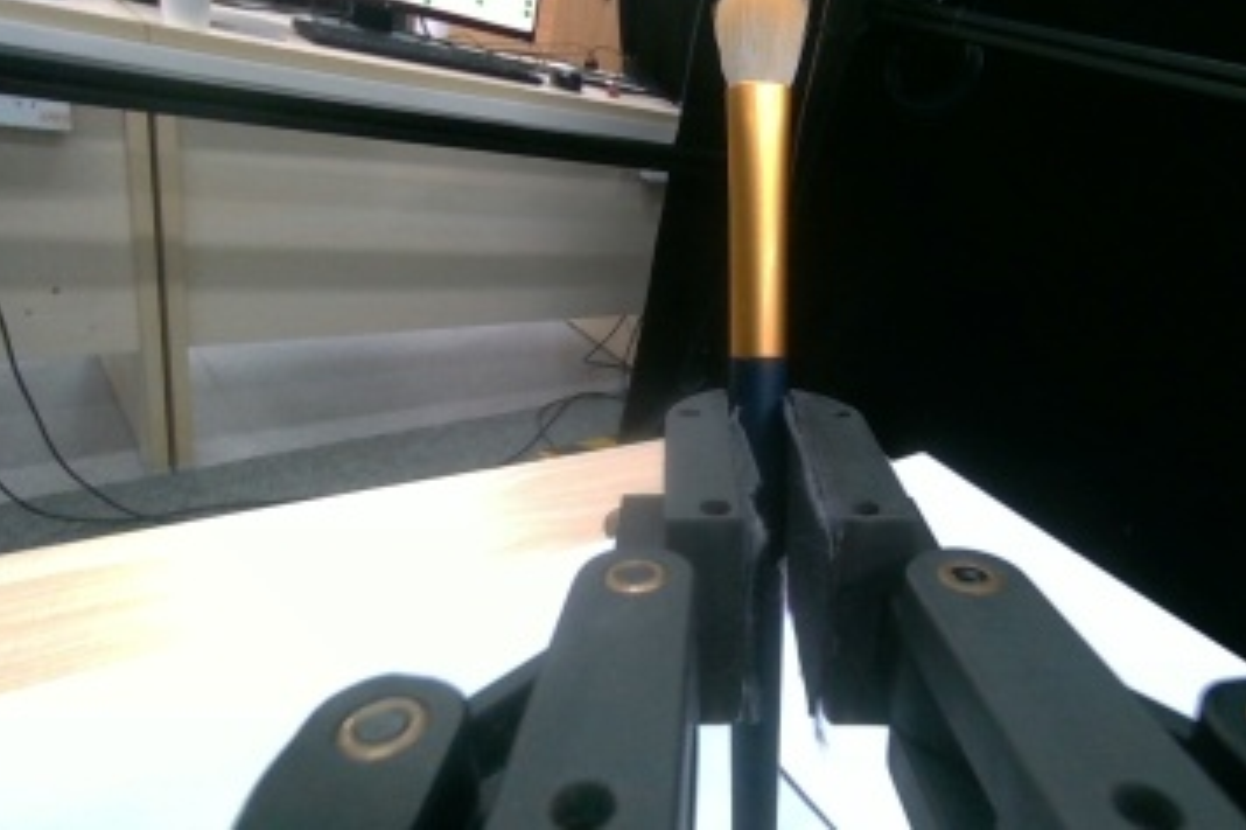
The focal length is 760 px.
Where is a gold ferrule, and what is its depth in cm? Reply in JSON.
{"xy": [764, 278], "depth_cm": 9.9}
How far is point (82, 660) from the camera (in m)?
0.279
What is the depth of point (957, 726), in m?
0.060
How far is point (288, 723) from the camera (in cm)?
25.5
